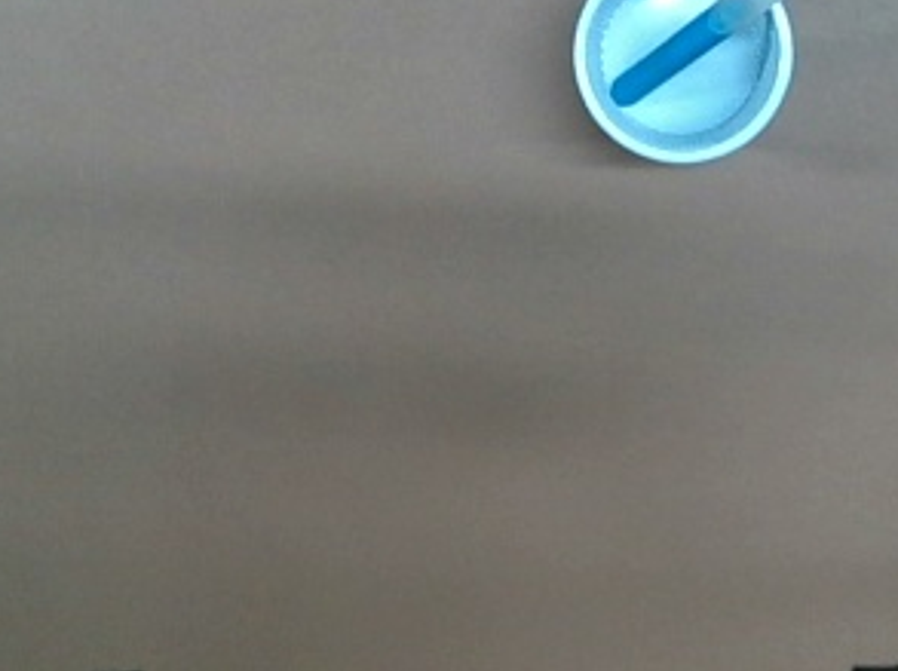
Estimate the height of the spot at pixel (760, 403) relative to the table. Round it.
Its height is 0 centimetres.
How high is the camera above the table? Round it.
It's 59 centimetres up.
